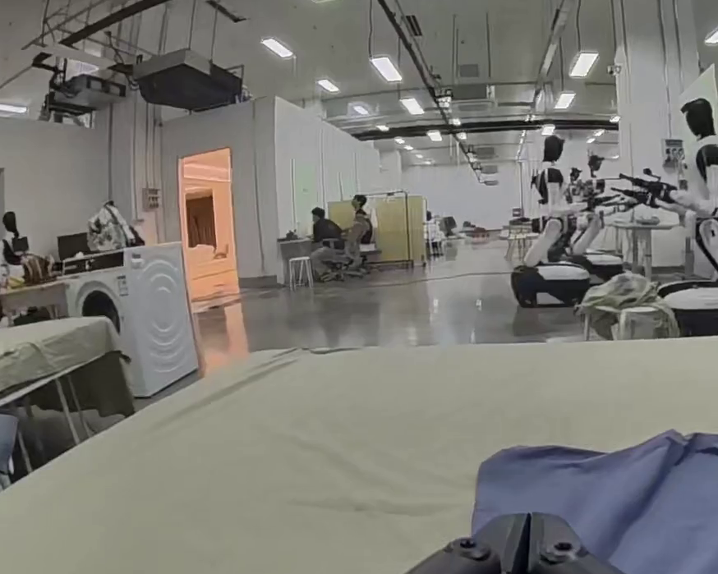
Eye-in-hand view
Along the viewing direction, how far away is the surface at <134, 369>? Tell me briefly.
Answer:
Around 2.54 meters.
is the surface at <183, 480> closer than 0.39 meters to the camera
Yes or no?
Answer:
no
How far away from the viewer does the surface at <191, 376> sit? Answer in a sentence.
Answer:
I'd say 2.98 meters.
I need to know: is the surface at <444, 176> nearer the camera than the surface at <349, 429> is? Yes or no?
Answer:
no
distance camera the surface at <149, 195>
Tell me briefly.
Answer:
Around 7.74 meters.
